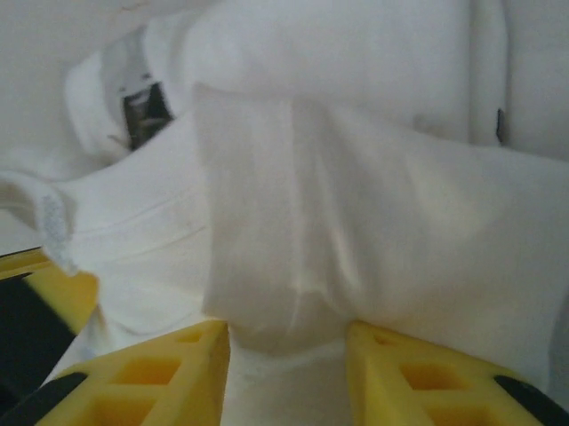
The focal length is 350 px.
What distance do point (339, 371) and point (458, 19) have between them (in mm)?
95

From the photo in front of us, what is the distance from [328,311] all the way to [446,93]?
6.2cm

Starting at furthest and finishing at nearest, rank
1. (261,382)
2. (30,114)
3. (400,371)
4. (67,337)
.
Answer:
1. (30,114)
2. (67,337)
3. (261,382)
4. (400,371)

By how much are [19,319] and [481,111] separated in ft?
0.604

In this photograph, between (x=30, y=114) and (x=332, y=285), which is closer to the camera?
(x=332, y=285)

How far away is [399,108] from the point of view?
91mm

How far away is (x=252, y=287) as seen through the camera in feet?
0.294

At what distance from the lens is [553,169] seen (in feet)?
0.234

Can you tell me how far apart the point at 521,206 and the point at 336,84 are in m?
0.054

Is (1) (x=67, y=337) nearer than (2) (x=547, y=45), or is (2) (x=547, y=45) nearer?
(2) (x=547, y=45)

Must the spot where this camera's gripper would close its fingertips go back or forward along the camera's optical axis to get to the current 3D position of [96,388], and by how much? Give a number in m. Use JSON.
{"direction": "back", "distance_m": 0.034}

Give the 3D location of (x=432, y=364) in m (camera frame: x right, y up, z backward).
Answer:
(0.031, -0.031, -0.071)

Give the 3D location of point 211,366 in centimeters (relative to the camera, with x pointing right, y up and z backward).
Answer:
(-1.6, -3.3, -7.6)

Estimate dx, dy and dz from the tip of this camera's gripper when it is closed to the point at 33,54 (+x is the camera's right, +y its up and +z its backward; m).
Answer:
(-0.203, 0.162, -0.185)

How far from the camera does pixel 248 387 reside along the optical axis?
0.338 feet

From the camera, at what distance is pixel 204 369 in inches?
2.80

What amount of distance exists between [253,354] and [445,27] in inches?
3.91

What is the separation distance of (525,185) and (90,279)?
170 mm

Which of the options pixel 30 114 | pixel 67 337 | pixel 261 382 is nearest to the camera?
pixel 261 382

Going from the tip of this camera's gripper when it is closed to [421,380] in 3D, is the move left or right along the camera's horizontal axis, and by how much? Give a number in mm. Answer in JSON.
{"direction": "right", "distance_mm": 27}

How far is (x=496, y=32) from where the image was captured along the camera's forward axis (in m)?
0.081

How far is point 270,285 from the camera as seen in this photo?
0.290ft

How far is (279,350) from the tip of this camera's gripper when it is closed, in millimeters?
5

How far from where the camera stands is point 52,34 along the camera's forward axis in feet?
0.815

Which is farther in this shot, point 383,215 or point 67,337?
point 67,337

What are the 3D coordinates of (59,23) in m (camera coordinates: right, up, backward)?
(-0.155, 0.131, -0.239)

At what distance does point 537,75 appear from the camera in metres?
0.077
